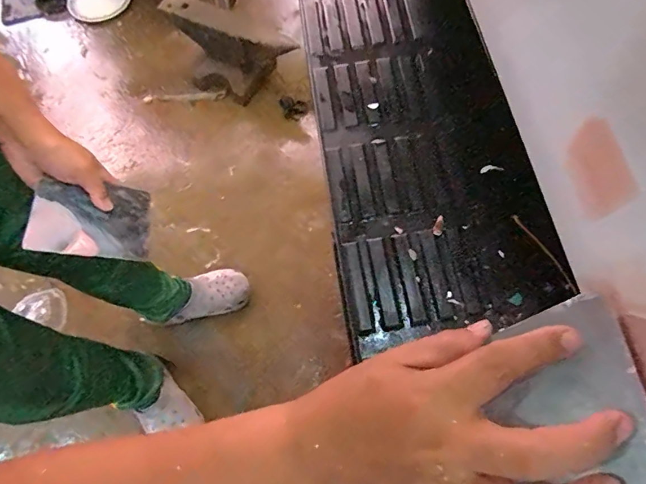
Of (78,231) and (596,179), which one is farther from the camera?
(78,231)

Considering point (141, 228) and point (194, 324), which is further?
point (194, 324)

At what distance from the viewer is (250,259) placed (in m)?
1.288

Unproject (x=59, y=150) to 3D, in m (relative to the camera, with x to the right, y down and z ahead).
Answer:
(-0.306, -0.106, 0.490)

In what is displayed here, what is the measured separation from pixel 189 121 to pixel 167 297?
74.0cm

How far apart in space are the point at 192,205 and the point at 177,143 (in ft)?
0.921

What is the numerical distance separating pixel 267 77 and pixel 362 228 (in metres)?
1.281

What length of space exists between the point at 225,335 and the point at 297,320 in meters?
0.205

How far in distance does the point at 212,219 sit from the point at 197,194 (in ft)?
0.375

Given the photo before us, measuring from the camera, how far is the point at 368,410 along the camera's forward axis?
0.785ft

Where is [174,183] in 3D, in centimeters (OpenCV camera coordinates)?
(-49.1, -19.2, 139.1)

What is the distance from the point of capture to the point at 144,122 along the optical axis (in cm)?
152.3

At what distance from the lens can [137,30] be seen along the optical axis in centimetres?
166.3

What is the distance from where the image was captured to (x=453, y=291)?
0.323 meters

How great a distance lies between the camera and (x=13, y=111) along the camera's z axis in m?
0.459

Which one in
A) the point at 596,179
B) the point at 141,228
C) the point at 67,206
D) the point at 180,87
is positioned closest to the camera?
the point at 596,179

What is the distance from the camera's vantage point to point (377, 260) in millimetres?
337

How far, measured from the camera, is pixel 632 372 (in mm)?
207

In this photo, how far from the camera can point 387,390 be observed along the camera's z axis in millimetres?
239

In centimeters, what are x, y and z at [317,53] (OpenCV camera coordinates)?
(-0.5, -19.0, 42.5)

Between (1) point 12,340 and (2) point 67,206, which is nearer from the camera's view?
(2) point 67,206

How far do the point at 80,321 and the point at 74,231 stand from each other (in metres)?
0.853

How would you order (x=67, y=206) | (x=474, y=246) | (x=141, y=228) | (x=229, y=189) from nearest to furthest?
(x=474, y=246), (x=67, y=206), (x=141, y=228), (x=229, y=189)
